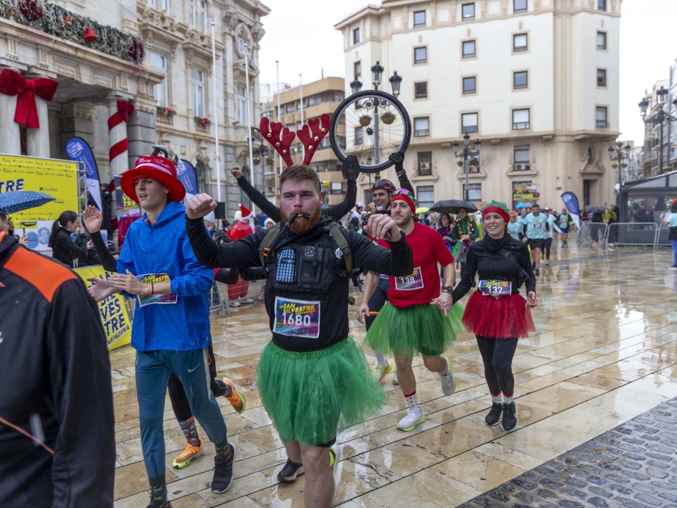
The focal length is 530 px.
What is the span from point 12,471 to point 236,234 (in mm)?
9941

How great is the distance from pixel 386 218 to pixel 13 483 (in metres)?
1.85

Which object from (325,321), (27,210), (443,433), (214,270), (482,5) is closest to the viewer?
(325,321)

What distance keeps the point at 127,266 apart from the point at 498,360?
10.5ft

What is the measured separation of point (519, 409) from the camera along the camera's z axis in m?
5.24

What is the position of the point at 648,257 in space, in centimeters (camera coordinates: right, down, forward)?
(1172, 13, 2033)

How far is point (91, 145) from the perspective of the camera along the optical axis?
17.8 metres

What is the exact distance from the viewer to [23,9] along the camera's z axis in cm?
1307

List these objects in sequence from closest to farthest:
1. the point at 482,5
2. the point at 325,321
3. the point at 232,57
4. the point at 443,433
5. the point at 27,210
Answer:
the point at 325,321
the point at 443,433
the point at 27,210
the point at 232,57
the point at 482,5

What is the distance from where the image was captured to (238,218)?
1443 centimetres

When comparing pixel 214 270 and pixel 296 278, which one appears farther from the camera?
pixel 214 270

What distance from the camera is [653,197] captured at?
965 inches

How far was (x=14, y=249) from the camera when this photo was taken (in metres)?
1.53

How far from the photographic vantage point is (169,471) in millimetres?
4001

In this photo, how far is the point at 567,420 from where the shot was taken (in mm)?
4925

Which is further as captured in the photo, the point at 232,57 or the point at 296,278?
the point at 232,57

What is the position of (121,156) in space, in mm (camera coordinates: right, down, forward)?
(-6969, -3133, 16849)

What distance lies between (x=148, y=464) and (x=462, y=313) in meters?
3.36

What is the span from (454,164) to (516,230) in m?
29.0

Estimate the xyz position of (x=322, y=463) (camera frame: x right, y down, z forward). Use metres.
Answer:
(-0.09, 1.15, 2.89)

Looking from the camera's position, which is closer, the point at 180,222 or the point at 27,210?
the point at 180,222

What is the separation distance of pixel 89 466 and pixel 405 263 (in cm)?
180

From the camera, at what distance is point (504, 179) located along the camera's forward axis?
138 feet
